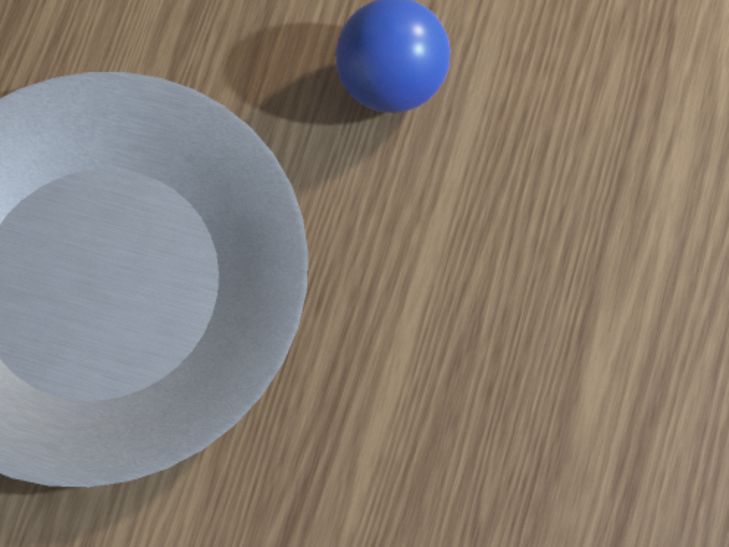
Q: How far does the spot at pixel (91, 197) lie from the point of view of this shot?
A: ~0.718 meters
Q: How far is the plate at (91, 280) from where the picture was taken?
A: ~0.703 meters
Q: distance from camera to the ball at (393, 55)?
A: ~0.683 meters
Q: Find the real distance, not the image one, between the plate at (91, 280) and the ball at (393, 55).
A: ~0.185 meters
